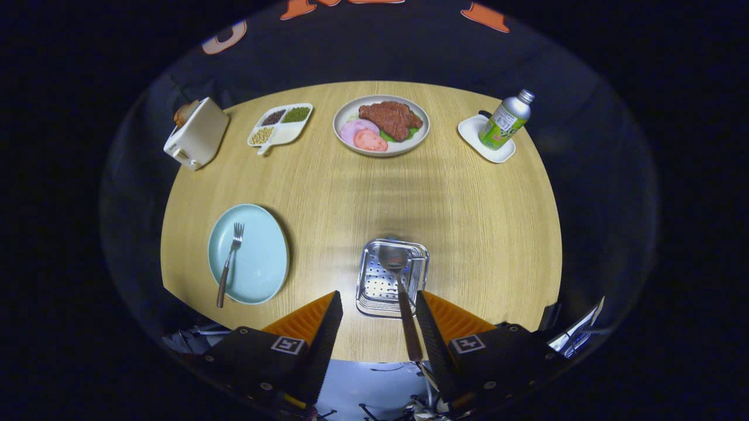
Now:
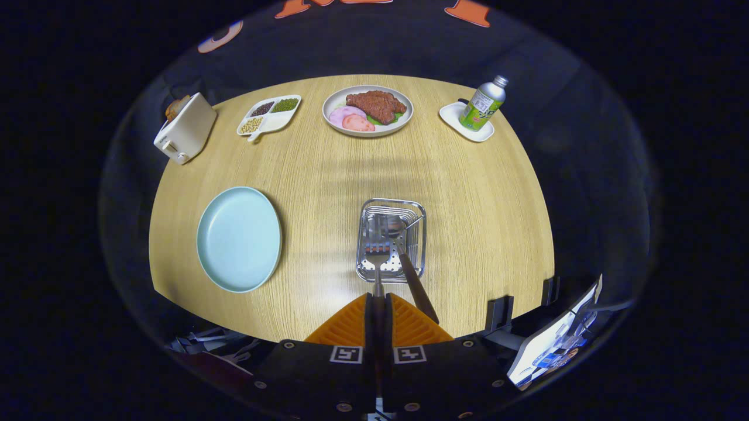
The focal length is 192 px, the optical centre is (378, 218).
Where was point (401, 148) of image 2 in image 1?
[414, 169]
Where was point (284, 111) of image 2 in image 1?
[295, 121]
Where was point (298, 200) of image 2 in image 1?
[307, 221]
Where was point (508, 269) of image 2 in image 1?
[510, 298]
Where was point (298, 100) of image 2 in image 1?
[310, 110]
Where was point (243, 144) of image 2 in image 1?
[254, 156]
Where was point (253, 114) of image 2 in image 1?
[264, 123]
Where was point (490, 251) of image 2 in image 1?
[494, 281]
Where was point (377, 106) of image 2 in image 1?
[391, 121]
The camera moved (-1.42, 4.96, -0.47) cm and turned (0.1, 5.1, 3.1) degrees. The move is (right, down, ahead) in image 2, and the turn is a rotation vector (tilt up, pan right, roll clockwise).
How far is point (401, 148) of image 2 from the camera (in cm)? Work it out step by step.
In image 1: (414, 169)
Lens distortion: too large to triangulate
Depth ≈ 35.2 cm
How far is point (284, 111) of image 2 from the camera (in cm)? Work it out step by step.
In image 1: (295, 121)
Lens distortion: too large to triangulate
Depth ≈ 35.5 cm
